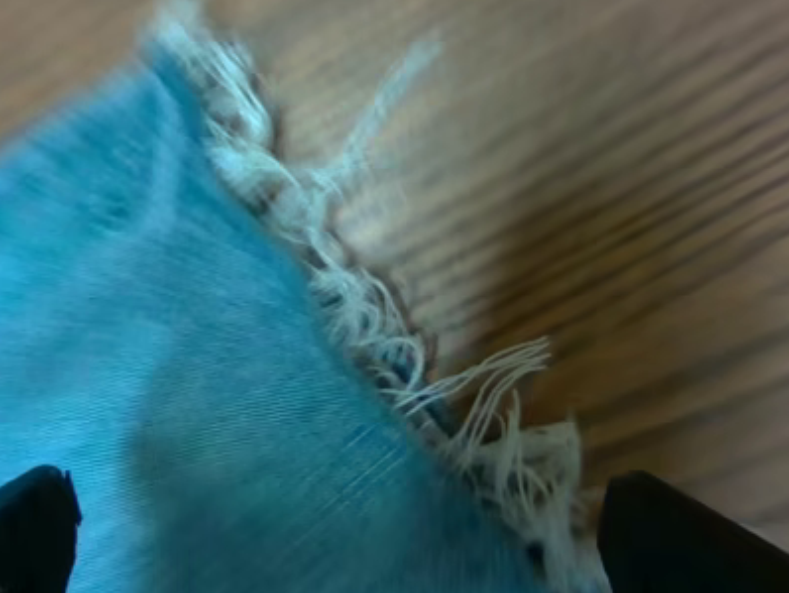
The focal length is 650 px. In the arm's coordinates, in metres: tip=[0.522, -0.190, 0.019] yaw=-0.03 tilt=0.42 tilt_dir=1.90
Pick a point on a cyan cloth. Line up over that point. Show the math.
Cyan cloth: pixel (68, 322)
Spot straight below the gripper: (352, 464)
Offset right in the image ≈ -0.053 m
Offset up in the image ≈ 0.023 m
Image right, in the arm's axes = (cos(yaw), sin(yaw)) = (cos(-0.03), sin(-0.03)) = (1.000, -0.030)
Image up, in the arm's axes = (-sin(yaw), cos(yaw)) = (0.030, 1.000)
Move = offset right · image right + offset up · image up = -0.053 · (1.000, -0.030) + 0.023 · (0.030, 1.000) = (-0.052, 0.025) m
New position = tip + move = (0.522, -0.190) + (-0.052, 0.025) = (0.470, -0.165) m
Distance to move = √((-0.052)² + 0.025²) = 0.058 m
Lined up already (within 0.02 m)? 0.058 ≥ 0.02, so no
